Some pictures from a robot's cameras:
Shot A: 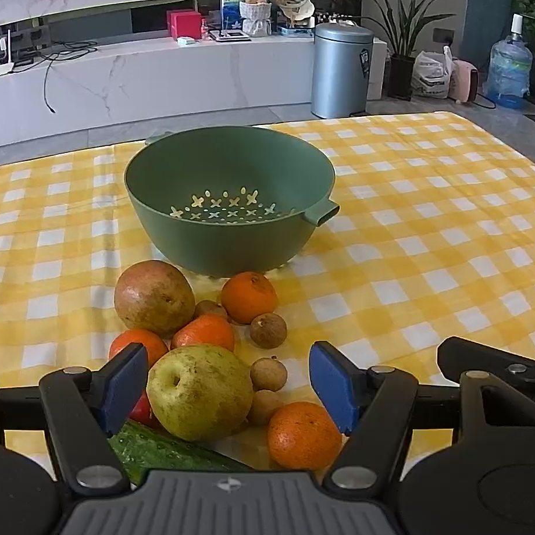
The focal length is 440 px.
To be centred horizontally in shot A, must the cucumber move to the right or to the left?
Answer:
right
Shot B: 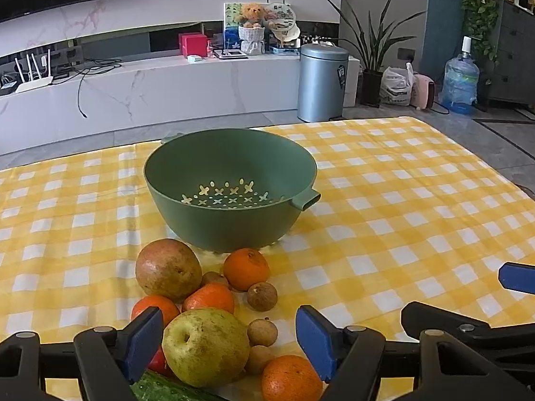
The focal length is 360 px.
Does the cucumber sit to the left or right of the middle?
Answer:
left
